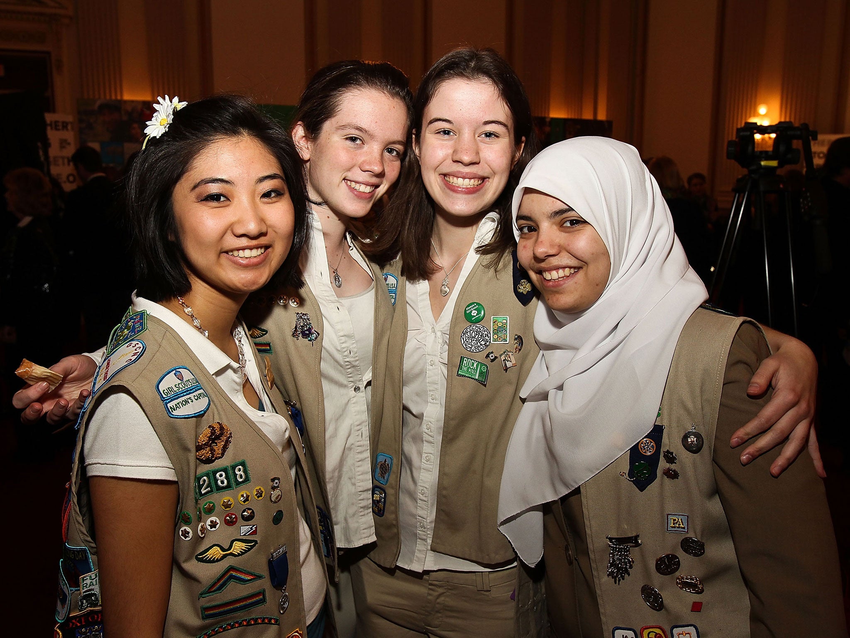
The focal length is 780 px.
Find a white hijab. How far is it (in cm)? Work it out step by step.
Position in the image: (600, 338)
Edges: (536, 562), (634, 150)
Span in the image = √((634 − 536)² + (562 − 150)²) = 423 px
Actual span ≈ 47.4 cm
Depth = focal length × actual span / span in the image = 780 × 47.4 / 423 = 87.4 cm
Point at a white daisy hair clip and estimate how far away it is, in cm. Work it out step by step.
Position in the image: (162, 116)
Edges: (142, 149), (176, 96)
Span in the image = √((176 − 142)² + (149 − 96)²) = 63 px
Actual span ≈ 6.8 cm
Depth = focal length × actual span / span in the image = 780 × 6.8 / 63 = 84.2 cm
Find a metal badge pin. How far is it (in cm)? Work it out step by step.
Position in the image: (621, 555)
Edges: (615, 582), (626, 536)
Span in the image = √((626 − 615)² + (582 − 536)²) = 47 px
Actual span ≈ 5.2 cm
Depth = focal length × actual span / span in the image = 780 × 5.2 / 47 = 86.3 cm
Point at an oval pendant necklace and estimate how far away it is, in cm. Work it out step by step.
Position in the image: (445, 279)
Edges: (432, 239), (448, 293)
Span in the image = √((448 − 432)² + (293 − 239)²) = 56 px
Actual span ≈ 8.0 cm
Depth = focal length × actual span / span in the image = 780 × 8.0 / 56 = 111.4 cm
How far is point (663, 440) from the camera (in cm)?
82.1
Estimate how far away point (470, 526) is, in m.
1.04
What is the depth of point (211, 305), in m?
0.87
